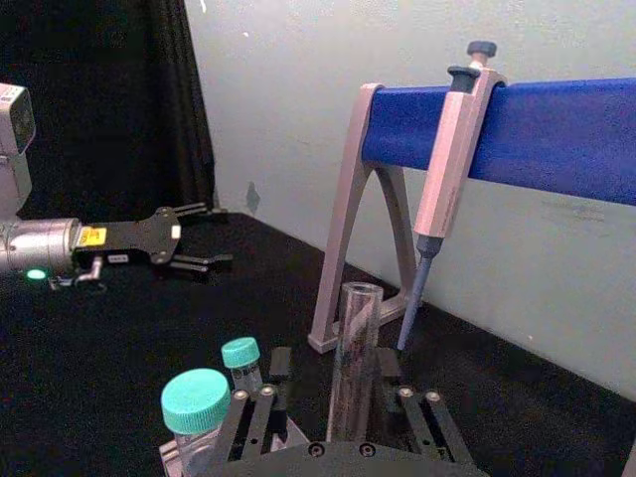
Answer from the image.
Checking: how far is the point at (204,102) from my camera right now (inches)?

The camera is 37.9 inches from the point at (204,102).

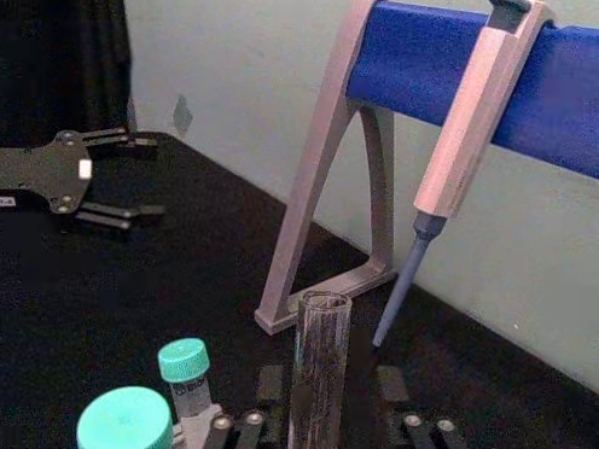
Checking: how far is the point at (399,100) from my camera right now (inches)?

The camera is 12.4 inches from the point at (399,100).

